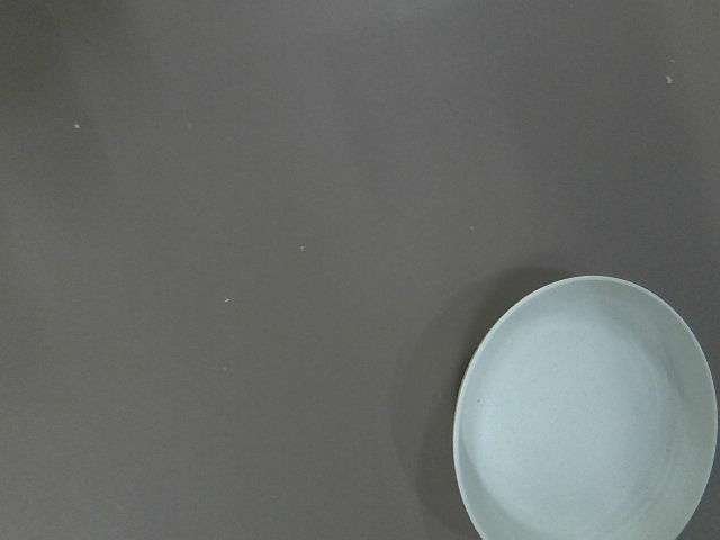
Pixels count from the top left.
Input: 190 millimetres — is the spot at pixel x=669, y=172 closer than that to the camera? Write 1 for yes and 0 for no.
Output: 0
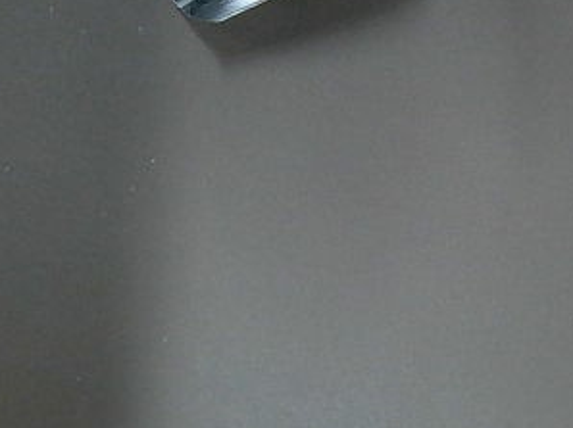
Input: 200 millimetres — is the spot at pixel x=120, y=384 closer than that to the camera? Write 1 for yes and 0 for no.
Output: 0
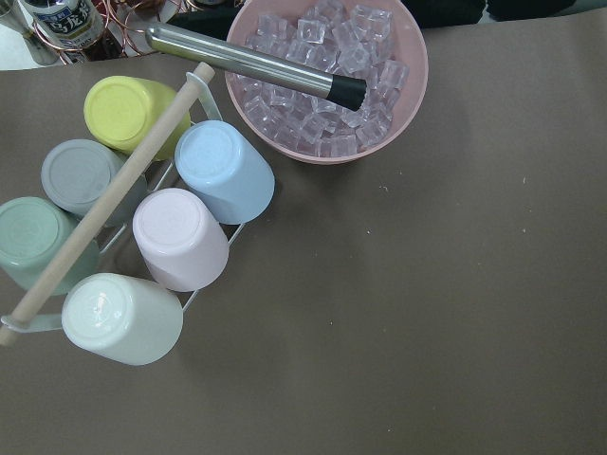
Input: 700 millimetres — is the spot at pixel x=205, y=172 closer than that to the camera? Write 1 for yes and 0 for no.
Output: 1
